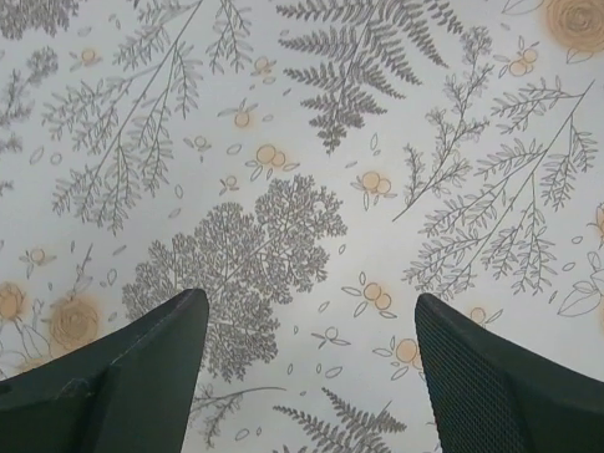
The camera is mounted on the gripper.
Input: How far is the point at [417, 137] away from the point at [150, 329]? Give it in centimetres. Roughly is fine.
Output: approx. 20 cm
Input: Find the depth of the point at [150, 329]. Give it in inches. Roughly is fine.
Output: approx. 4 in
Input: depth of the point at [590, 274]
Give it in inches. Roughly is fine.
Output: approx. 10 in
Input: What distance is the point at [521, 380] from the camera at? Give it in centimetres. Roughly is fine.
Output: approx. 8 cm
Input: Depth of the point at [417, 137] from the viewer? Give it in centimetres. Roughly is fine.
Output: approx. 27 cm
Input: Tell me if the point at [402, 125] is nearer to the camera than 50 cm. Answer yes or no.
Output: yes
